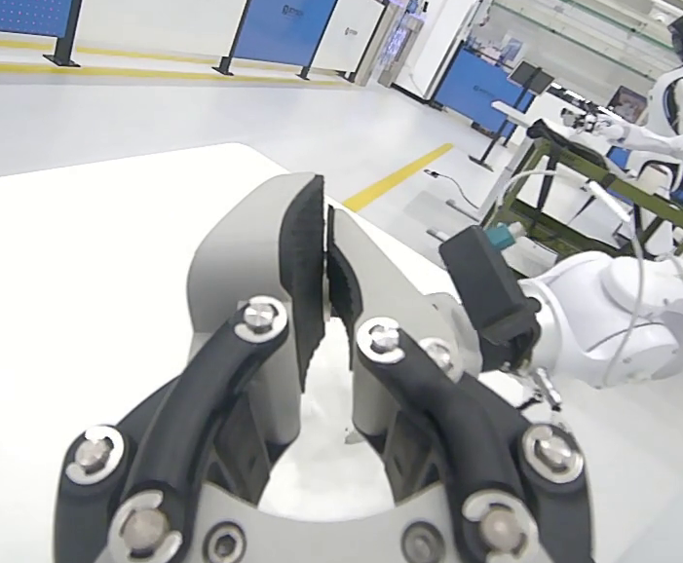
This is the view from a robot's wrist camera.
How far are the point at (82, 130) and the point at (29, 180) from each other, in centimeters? 159.1 centimeters
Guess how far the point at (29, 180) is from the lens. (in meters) 0.487 meters
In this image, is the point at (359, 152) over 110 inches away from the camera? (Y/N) Y
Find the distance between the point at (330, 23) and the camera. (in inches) 171.6 inches
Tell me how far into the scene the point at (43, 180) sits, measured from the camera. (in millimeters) 496 millimeters
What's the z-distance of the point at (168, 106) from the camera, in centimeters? 238.4 centimeters
